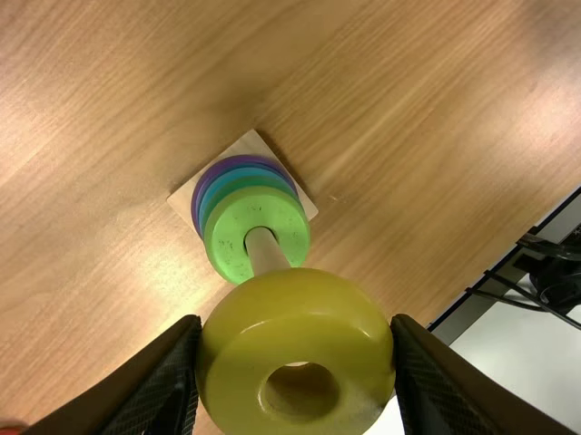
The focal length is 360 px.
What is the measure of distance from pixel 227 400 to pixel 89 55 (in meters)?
0.261

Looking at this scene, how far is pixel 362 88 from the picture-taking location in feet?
0.955

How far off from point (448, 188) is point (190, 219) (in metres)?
0.231

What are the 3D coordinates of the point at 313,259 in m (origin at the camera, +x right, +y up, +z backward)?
(0.018, -0.039, -0.312)

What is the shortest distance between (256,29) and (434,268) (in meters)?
0.263

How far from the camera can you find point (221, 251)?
0.564 feet

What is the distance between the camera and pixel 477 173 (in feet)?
1.086

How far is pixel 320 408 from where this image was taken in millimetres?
81

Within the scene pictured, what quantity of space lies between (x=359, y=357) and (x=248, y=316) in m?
0.025

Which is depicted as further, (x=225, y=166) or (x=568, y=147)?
(x=568, y=147)

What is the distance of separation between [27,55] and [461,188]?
14.11 inches

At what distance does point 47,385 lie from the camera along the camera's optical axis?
0.936 ft

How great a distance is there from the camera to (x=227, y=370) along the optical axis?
7.3cm

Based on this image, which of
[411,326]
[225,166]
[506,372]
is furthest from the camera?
[506,372]

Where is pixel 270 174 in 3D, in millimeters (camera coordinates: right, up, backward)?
(-14, 25, -215)

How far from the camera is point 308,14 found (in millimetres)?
270

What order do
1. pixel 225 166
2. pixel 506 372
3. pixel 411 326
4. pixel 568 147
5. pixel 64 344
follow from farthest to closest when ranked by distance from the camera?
1. pixel 506 372
2. pixel 568 147
3. pixel 64 344
4. pixel 225 166
5. pixel 411 326

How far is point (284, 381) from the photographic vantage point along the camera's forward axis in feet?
0.286

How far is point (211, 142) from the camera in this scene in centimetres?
27.4

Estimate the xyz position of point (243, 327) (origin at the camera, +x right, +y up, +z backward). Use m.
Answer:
(-0.010, -0.022, -0.071)

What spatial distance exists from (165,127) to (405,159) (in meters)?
0.200

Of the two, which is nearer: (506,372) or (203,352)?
(203,352)

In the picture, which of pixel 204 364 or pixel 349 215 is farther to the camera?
pixel 349 215
